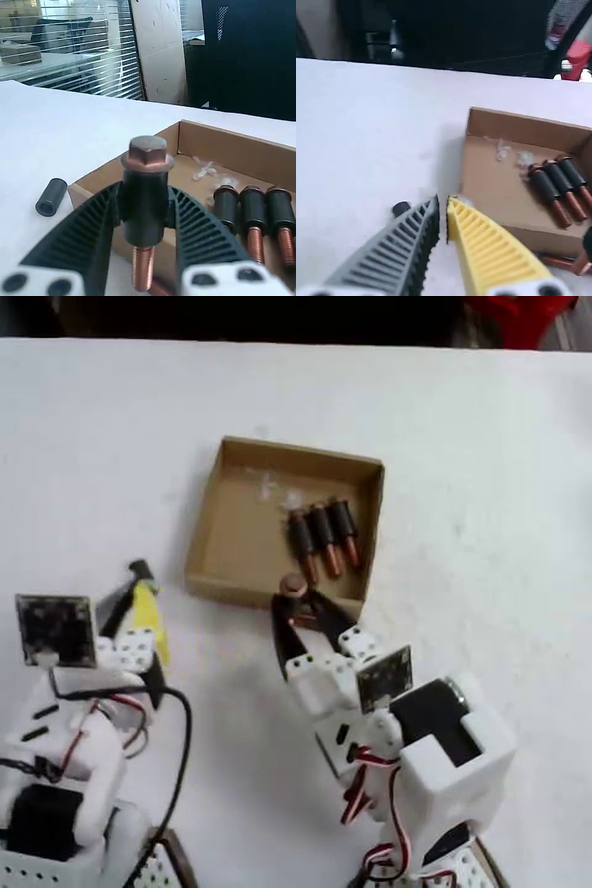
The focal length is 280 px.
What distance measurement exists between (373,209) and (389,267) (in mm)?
200

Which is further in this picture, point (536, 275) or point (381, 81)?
point (381, 81)

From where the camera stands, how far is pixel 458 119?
1.312ft

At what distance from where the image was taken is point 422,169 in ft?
1.065

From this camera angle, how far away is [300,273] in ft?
0.747

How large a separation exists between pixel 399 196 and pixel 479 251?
206 mm

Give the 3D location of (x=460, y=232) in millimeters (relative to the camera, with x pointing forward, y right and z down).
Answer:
(106, 6, 32)

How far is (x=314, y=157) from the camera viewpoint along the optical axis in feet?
1.062

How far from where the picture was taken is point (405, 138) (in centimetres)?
36.3

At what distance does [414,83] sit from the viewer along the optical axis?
465 mm

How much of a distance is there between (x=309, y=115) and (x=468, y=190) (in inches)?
9.30

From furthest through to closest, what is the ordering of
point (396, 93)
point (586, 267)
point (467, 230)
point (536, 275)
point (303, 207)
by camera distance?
point (396, 93) > point (303, 207) > point (586, 267) > point (467, 230) > point (536, 275)

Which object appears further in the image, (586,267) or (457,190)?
(457,190)

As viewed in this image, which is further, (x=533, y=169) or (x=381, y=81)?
(x=381, y=81)

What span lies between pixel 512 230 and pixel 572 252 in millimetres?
60

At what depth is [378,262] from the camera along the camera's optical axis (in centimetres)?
8.8

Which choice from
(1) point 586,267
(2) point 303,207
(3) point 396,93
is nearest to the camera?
(1) point 586,267

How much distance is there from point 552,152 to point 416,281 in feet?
1.011

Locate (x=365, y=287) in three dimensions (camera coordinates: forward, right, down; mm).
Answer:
(78, -22, 38)

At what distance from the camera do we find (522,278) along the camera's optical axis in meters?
0.081

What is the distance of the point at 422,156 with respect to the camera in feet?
1.116

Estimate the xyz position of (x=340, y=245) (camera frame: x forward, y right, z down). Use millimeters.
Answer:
(247, -90, 85)

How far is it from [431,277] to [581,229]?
156 millimetres
